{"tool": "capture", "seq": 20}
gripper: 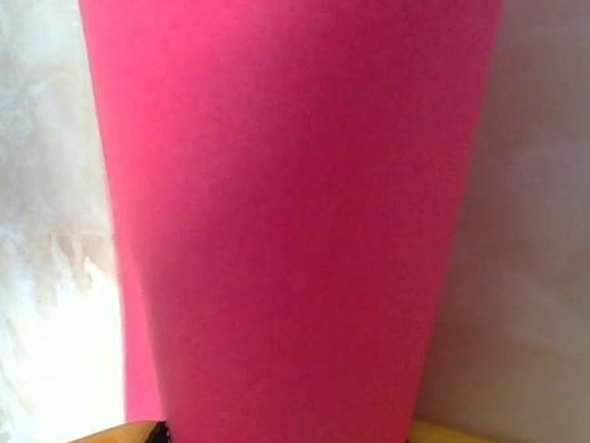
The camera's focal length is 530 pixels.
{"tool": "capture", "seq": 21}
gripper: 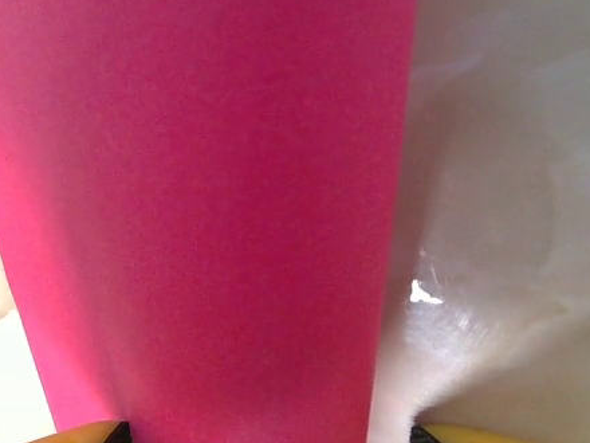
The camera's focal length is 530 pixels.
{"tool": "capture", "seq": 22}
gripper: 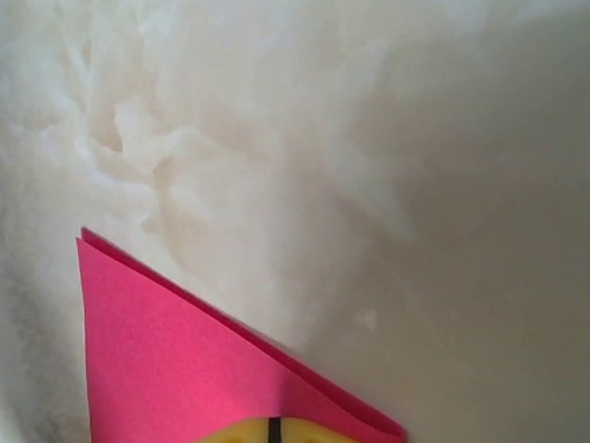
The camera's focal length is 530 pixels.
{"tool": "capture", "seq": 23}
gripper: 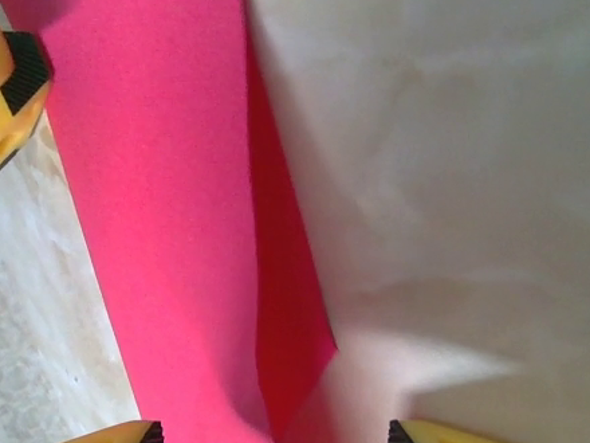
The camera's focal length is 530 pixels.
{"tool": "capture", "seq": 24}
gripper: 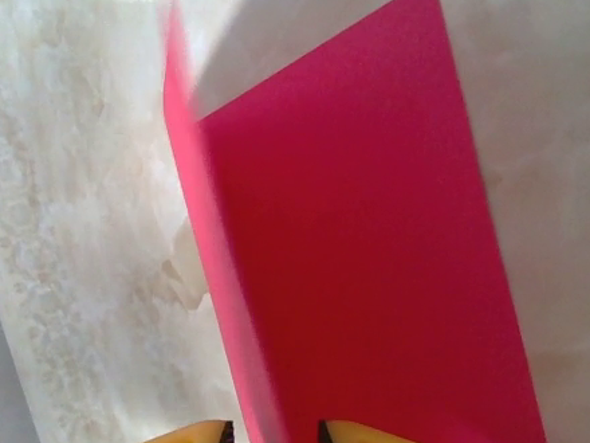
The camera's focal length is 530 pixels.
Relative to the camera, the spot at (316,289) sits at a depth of 4.9in.
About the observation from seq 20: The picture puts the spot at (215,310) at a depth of 2.7in.
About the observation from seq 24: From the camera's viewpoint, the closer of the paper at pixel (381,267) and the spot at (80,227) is the paper at pixel (381,267).
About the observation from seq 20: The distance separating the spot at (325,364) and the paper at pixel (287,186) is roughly 1.0in.
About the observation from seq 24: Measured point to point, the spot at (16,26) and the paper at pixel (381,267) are 9.6in apart.
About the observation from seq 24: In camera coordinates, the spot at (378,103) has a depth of 3.9in.
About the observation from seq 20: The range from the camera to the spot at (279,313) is 2.6in.
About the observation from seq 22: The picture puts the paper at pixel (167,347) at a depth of 4.5in.
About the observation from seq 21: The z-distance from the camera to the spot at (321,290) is 3.1in.
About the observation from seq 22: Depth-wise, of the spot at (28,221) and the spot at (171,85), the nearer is the spot at (171,85).
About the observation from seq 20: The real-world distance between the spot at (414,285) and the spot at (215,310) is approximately 1.0in.
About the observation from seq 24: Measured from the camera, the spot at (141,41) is 6.5in away.
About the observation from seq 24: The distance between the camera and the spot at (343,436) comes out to 3.2in.
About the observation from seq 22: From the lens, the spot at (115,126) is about 4.5in away.
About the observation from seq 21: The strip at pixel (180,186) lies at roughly 3.0in from the camera.
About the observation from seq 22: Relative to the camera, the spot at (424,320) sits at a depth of 2.8in.
